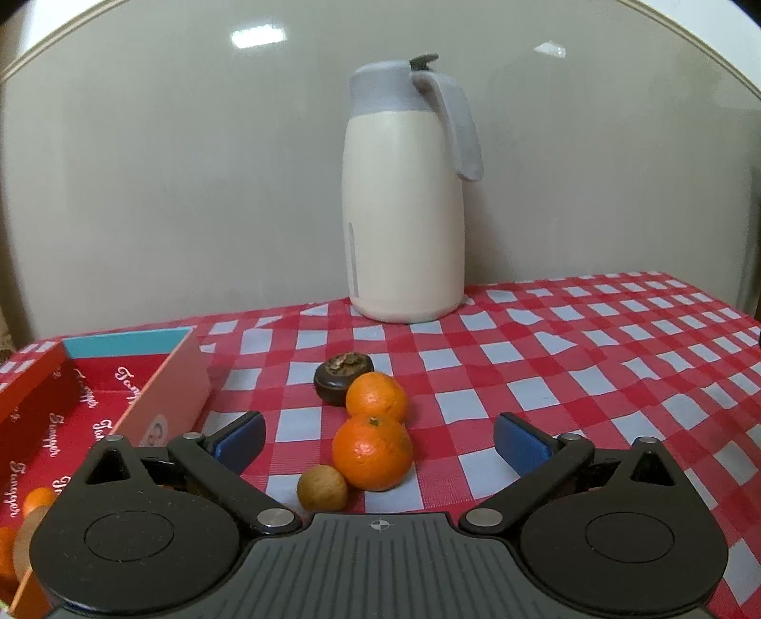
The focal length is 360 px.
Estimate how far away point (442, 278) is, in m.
0.350
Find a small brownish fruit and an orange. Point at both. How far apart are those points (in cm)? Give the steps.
Small brownish fruit: at (321, 491), depth ≈ 15.2 cm
Orange: at (371, 448), depth ≈ 16.4 cm
Offset in the image plane ≈ 2.9 cm
Depth offset = 16.4 - 15.2 = 1.2 cm
Straight-line distance = √(offset in the image plane² + depth offset²) = √(2.9² + 1.2²) = 3.1 cm
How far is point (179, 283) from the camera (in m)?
0.449
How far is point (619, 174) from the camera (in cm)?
45.1
